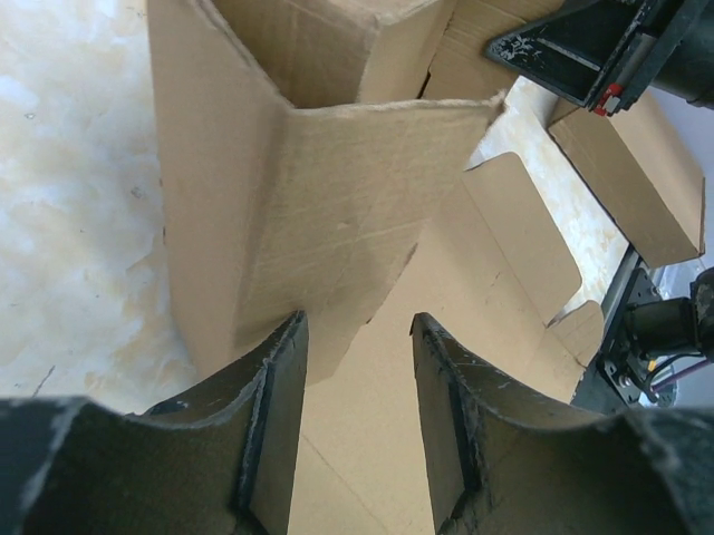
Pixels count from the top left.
depth to pixel (677,340) (centimetres): 46.2
pixel (685,372) distance from viewpoint (centimetres): 50.1
distance between pixel (343,376) and pixel (401,475) (centimetres): 7.4
distance camera to pixel (98,112) (centimetres): 24.2
camera-to-pixel (23,368) distance (centimetres): 19.4
estimated depth of pixel (401,475) (centimetres): 27.7
depth of pixel (343,376) (centimetres): 27.4
distance from camera to pixel (322,155) (centimetres): 9.1
